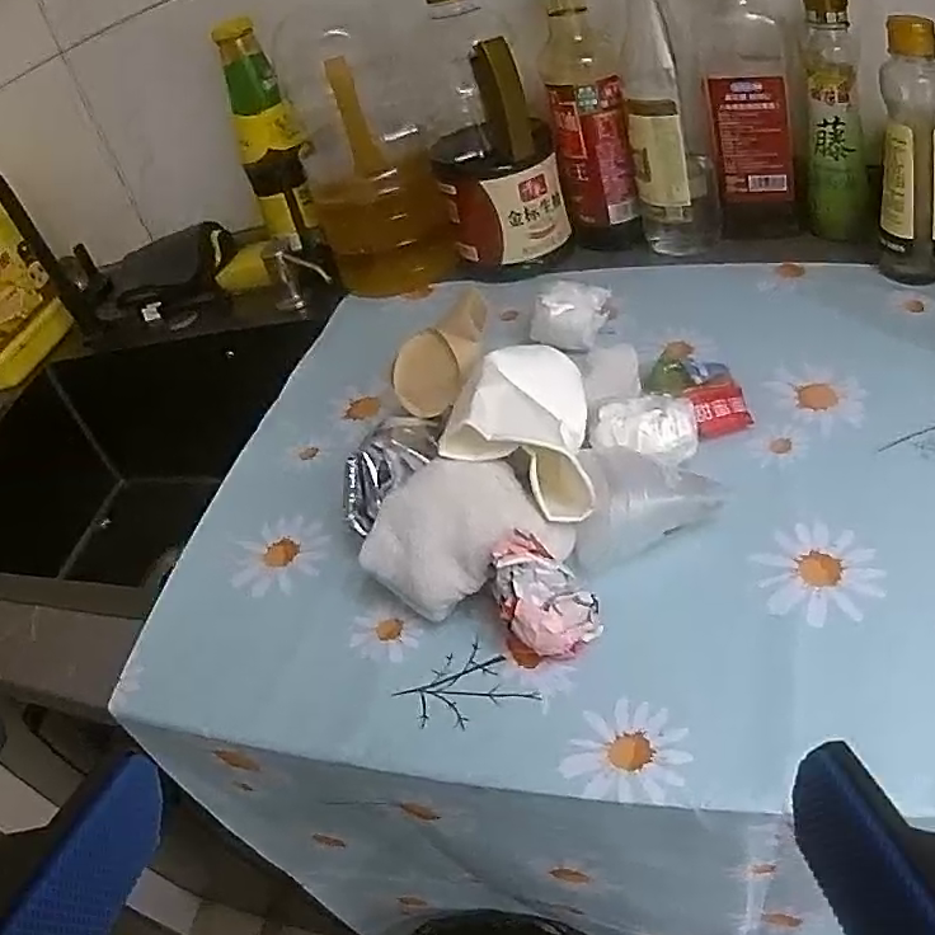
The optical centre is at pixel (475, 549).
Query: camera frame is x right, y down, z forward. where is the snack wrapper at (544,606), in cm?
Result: 3.3, 2.9, 33.9
